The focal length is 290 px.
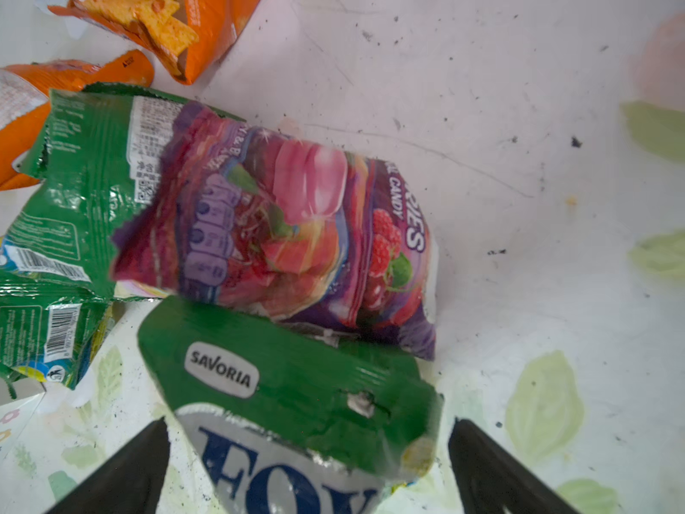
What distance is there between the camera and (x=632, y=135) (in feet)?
0.501

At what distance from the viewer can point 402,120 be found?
174 mm

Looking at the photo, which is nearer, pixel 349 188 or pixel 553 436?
pixel 349 188

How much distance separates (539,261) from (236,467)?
0.160m

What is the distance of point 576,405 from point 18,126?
331 mm

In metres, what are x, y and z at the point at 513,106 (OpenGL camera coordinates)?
(0.086, 0.072, -0.163)

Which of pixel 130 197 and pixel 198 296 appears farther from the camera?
pixel 130 197

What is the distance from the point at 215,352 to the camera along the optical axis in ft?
0.266

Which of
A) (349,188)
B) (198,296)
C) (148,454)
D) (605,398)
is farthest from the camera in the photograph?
(605,398)

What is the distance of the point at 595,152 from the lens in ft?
0.509

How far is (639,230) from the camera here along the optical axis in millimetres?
150

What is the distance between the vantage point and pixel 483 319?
16.1cm

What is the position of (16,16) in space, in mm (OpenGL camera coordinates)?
(-314, 217, -253)

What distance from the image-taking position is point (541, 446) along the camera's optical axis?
0.153 meters

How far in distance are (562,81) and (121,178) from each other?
0.215 metres

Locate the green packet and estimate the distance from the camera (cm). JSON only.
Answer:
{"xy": [84, 177], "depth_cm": 11.6}

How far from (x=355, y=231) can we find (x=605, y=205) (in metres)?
0.126

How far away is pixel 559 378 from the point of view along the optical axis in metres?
0.153
